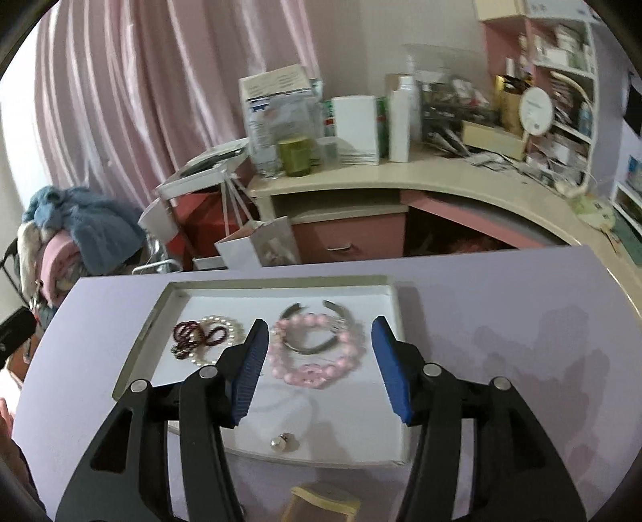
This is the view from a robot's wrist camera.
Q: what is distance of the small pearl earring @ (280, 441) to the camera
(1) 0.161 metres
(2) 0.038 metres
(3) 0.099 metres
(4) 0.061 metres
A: 1
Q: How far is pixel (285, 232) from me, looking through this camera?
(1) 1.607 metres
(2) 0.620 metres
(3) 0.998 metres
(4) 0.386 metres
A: 2
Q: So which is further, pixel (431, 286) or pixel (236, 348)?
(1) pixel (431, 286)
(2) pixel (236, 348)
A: 1
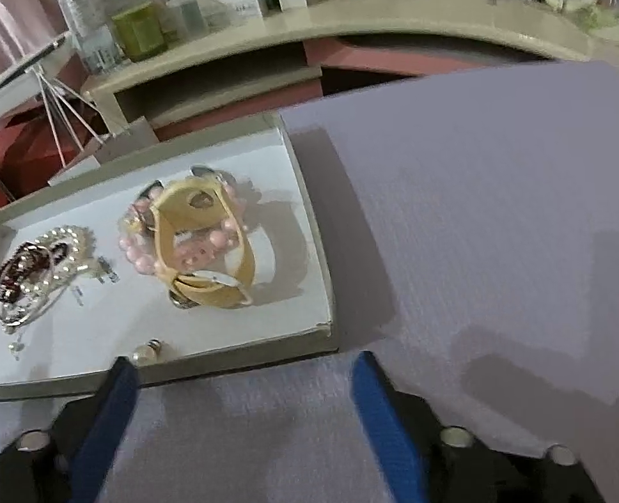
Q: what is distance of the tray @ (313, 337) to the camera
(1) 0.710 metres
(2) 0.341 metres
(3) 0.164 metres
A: 3
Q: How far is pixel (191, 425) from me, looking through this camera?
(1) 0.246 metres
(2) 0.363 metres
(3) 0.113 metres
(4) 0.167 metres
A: 4
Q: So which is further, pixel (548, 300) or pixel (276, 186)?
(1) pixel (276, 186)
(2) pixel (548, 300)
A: 1
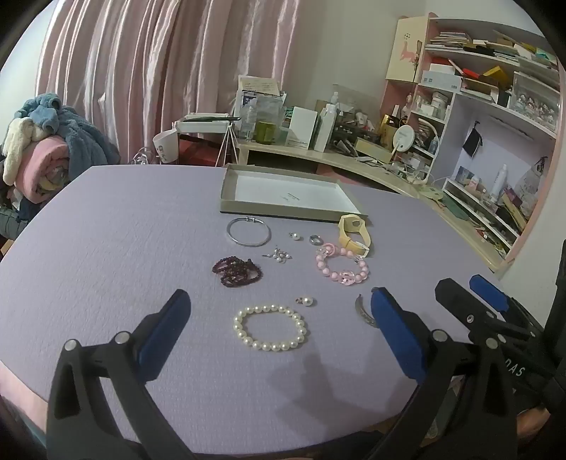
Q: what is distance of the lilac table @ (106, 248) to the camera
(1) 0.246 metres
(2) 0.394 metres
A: 1
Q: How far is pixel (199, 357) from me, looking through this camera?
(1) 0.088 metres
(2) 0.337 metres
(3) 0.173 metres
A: 3
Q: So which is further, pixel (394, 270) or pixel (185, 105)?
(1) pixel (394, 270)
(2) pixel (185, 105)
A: 2
